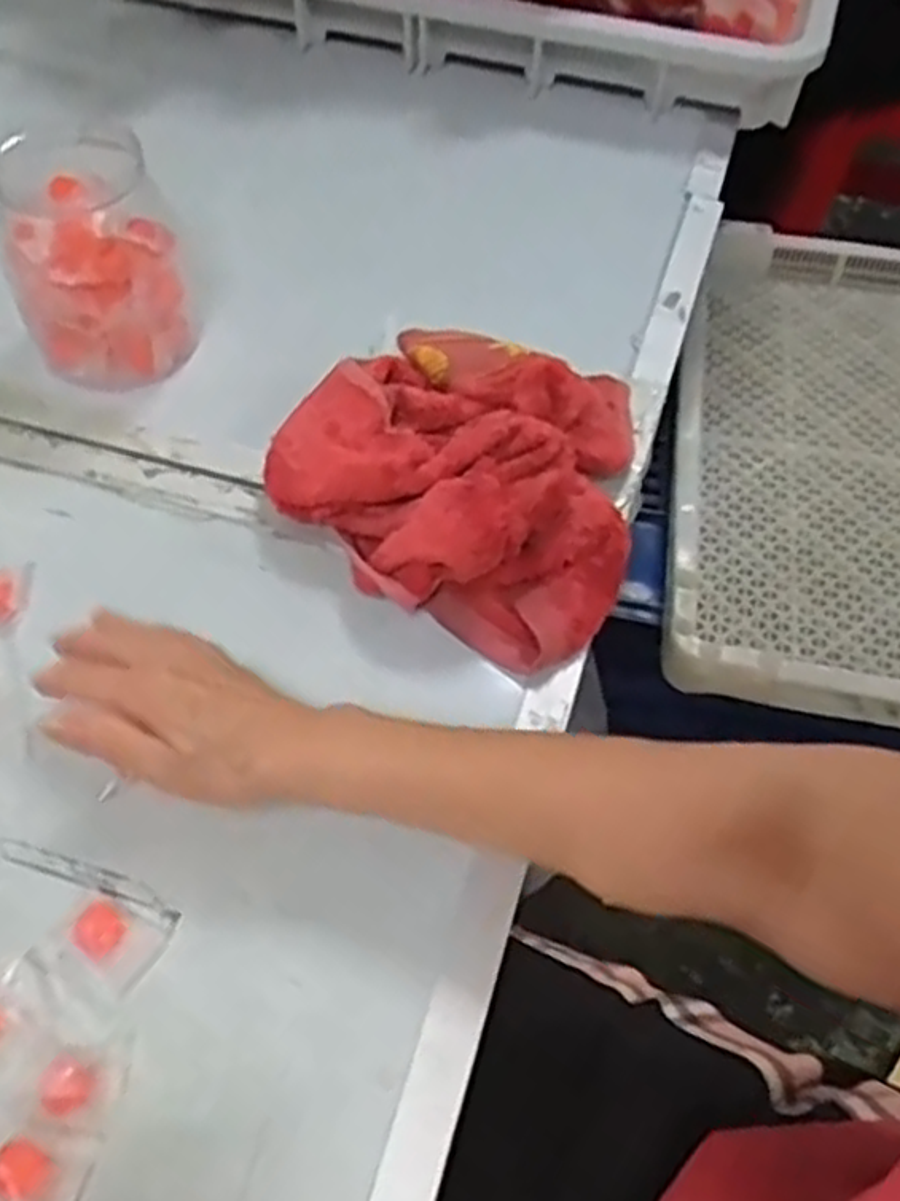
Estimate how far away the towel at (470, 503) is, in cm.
56.0
